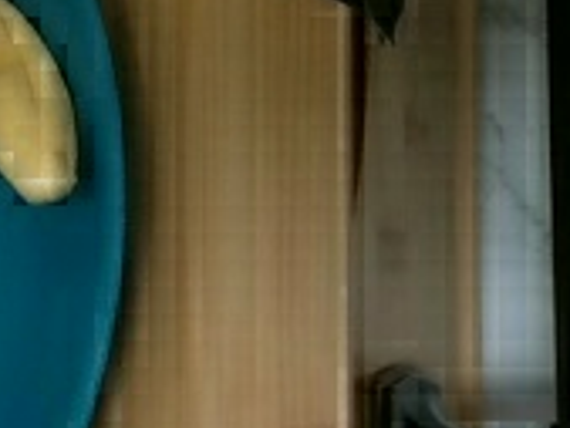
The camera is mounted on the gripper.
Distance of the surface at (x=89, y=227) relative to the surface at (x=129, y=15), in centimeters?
Straight line: 5.1 centimeters.
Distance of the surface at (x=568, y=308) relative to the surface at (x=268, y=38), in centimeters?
Straight line: 9.0 centimeters.
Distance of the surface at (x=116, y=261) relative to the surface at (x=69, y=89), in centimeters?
Straight line: 3.8 centimeters.
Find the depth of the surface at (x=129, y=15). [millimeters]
Looks like 236 millimeters.
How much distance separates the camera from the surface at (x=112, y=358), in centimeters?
Close to 22.8 centimeters.
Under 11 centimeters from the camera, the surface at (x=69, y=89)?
No
